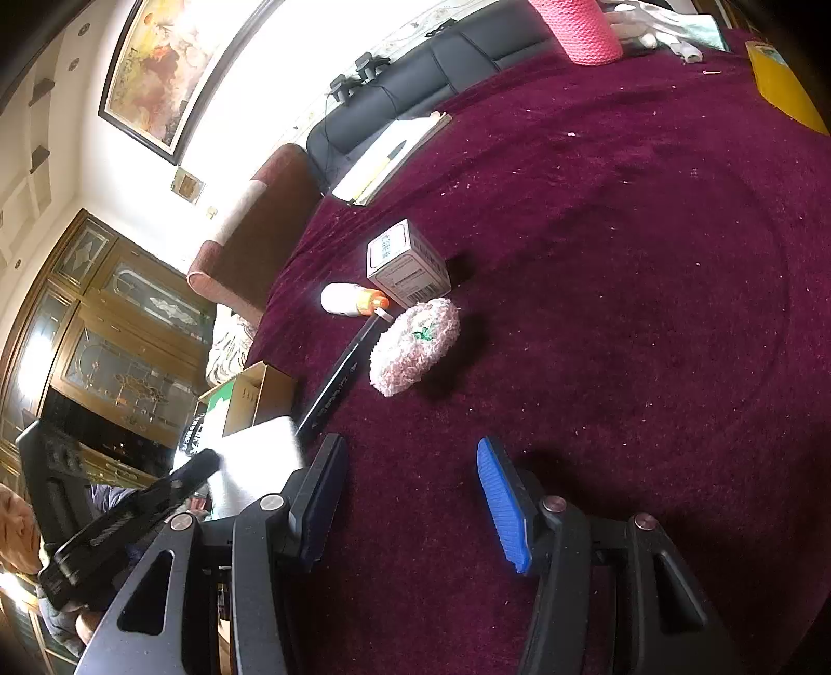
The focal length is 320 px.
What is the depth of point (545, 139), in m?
0.203
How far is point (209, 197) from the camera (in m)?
1.796
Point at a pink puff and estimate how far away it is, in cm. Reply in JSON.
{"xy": [425, 331], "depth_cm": 15.6}
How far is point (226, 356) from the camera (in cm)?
200.8
